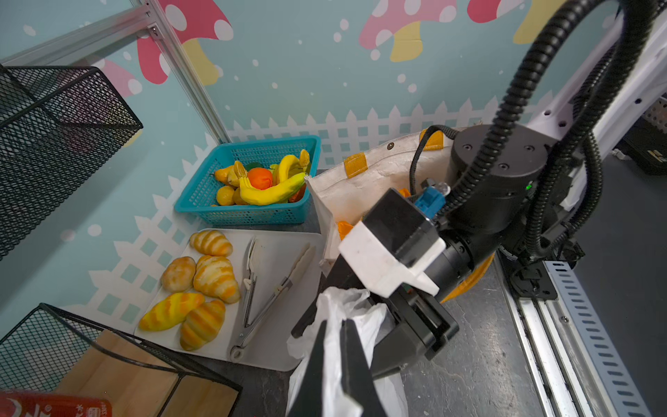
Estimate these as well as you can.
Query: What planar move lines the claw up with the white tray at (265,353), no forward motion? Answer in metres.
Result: left 0.129 / down 0.336
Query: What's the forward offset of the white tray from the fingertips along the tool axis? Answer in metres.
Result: 0.204
